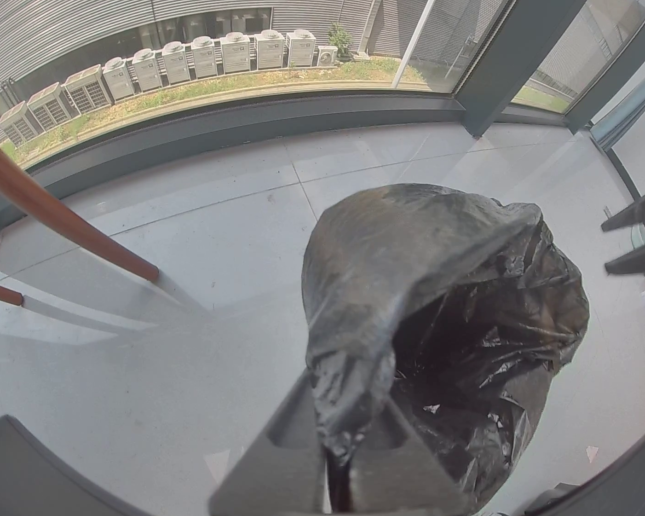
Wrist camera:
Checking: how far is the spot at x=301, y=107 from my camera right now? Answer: 491 millimeters
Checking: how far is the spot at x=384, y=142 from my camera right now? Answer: 576 millimeters
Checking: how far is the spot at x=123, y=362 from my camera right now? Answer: 309 millimeters
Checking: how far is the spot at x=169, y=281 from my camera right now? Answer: 369 millimeters
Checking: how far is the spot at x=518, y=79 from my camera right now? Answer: 451 millimeters
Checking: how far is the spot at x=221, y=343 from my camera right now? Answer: 354 millimeters
